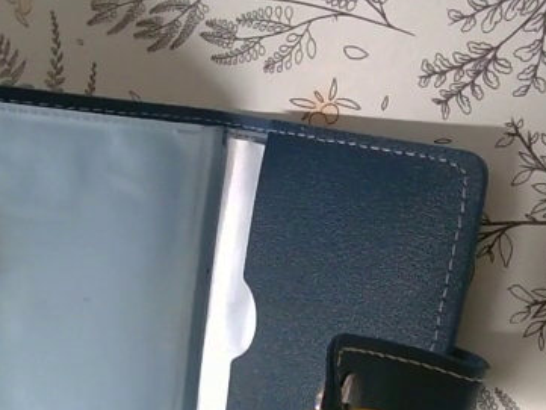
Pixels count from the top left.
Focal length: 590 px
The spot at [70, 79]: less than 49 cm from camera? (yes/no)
Yes

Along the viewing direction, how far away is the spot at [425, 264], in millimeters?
About 121 mm

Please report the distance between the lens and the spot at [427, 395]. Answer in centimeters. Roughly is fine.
About 11 cm

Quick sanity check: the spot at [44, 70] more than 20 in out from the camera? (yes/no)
No

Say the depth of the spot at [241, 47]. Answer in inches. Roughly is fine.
About 6 in

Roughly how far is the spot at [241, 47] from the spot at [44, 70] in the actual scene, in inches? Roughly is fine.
About 3 in

